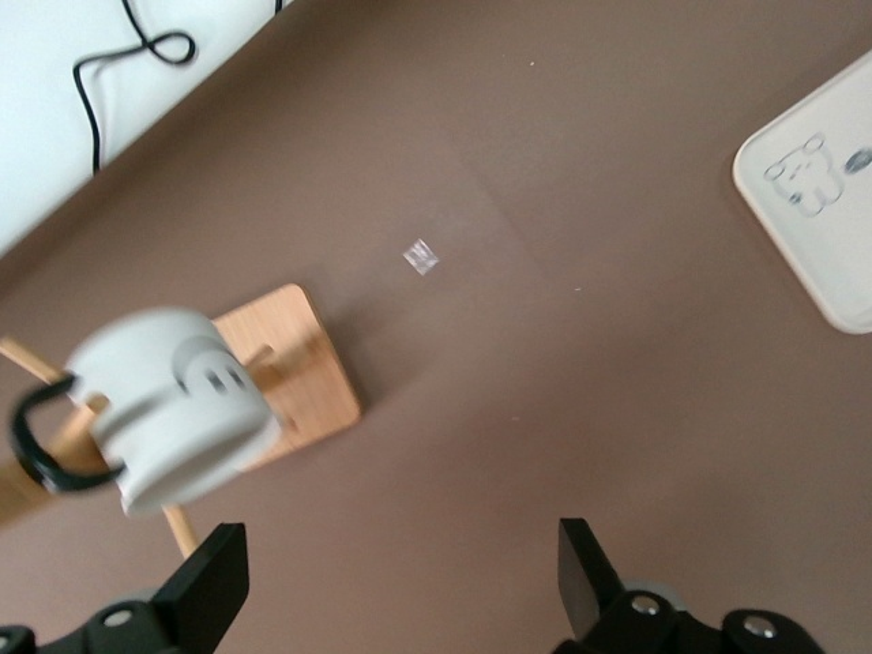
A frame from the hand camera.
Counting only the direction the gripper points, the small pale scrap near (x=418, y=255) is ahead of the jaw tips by 0.39 m.
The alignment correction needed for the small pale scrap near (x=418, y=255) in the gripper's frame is 0.01 m to the left and 0.11 m up.
